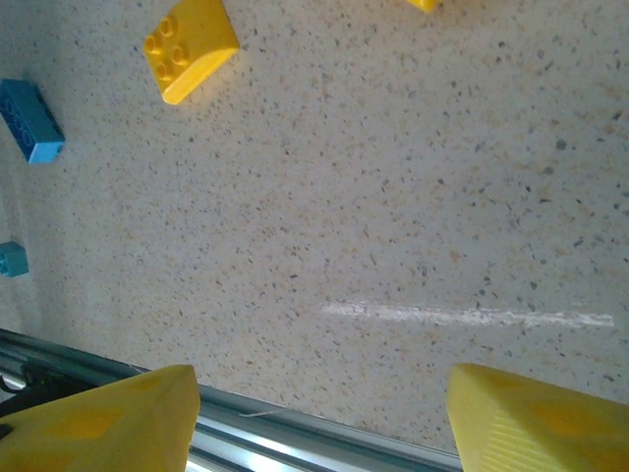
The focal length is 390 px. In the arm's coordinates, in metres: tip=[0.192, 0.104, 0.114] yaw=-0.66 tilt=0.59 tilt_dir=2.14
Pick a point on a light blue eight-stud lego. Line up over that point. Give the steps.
Light blue eight-stud lego: at (25, 112)
Going straight down, the gripper lands at: (441, 261)
Gap right in the image ≈ -0.341 m
Gap up in the image ≈ 0.079 m
Image right, in the arm's axes = (cos(yaw), sin(yaw)) = (cos(-0.66), sin(-0.66)) = (0.790, -0.613)
Image up, in the arm's axes = (-sin(yaw), cos(yaw)) = (0.613, 0.790)
Move = gap right × image right + gap up × image up = -0.341 × (0.790, -0.613) + 0.079 × (0.613, 0.790) = (-0.221, 0.271) m
Goal = tip + move = (0.192, 0.104) + (-0.221, 0.271) = (-0.029, 0.375) m
Length of the move = √((-0.221)² + 0.271²) = 0.350 m
Lined up to begin with (within 0.02 m)? 0.350 ≥ 0.02, so no
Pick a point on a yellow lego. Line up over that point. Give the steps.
Yellow lego: at (193, 39)
Going straight down, the gripper lands at: (441, 261)
Gap right in the image ≈ -0.131 m
Gap up in the image ≈ 0.107 m
Image right, in the arm's axes = (cos(yaw), sin(yaw)) = (cos(-0.66), sin(-0.66)) = (0.790, -0.613)
Image up, in the arm's axes = (-sin(yaw), cos(yaw)) = (0.613, 0.790)
Move = gap right × image right + gap up × image up = -0.131 × (0.790, -0.613) + 0.107 × (0.613, 0.790) = (-0.038, 0.165) m
Goal = tip + move = (0.192, 0.104) + (-0.038, 0.165) = (0.154, 0.269) m
Length of the move = √((-0.038)² + 0.165²) = 0.169 m
Lined up to begin with (within 0.02 m)? 0.169 ≥ 0.02, so no
